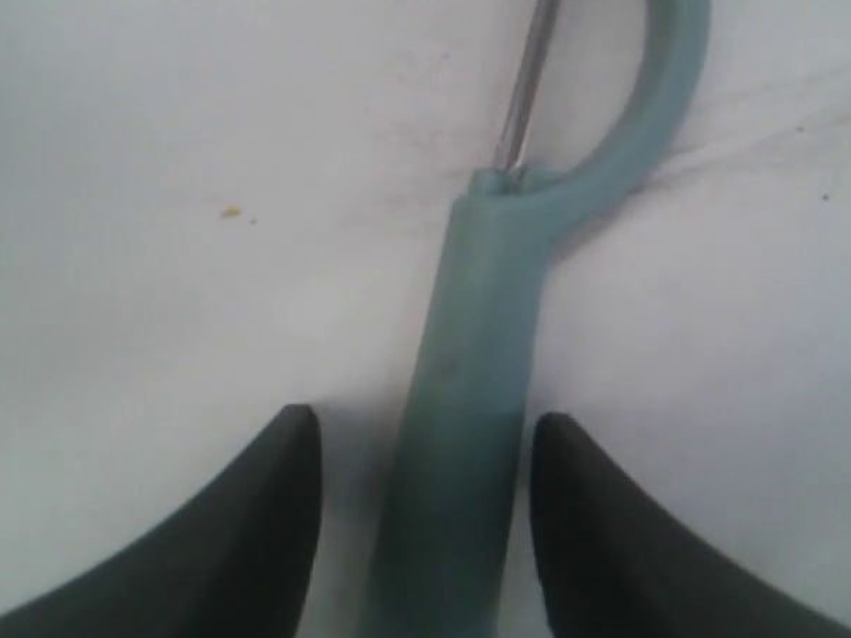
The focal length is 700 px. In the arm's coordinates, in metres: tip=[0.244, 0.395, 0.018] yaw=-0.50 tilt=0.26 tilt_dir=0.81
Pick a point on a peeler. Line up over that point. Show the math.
Peeler: pixel (476, 327)
Going straight down, the gripper lands at: (437, 481)
Gap right in the image ≈ 0.006 m
Gap up in the image ≈ 0.026 m
Image right, in the arm's axes = (cos(yaw), sin(yaw)) = (cos(-0.50), sin(-0.50)) = (0.878, -0.479)
Image up, in the arm's axes = (-sin(yaw), cos(yaw)) = (0.479, 0.878)
Move = gap right × image right + gap up × image up = 0.006 × (0.878, -0.479) + 0.026 × (0.479, 0.878) = (0.018, 0.020) m
Target = tip + move = (0.244, 0.395) + (0.018, 0.020) = (0.262, 0.415) m
Distance to move = √(0.018² + 0.020²) = 0.027 m
Already lined up (within 0.02 m)? 0.027 ≥ 0.02, so no
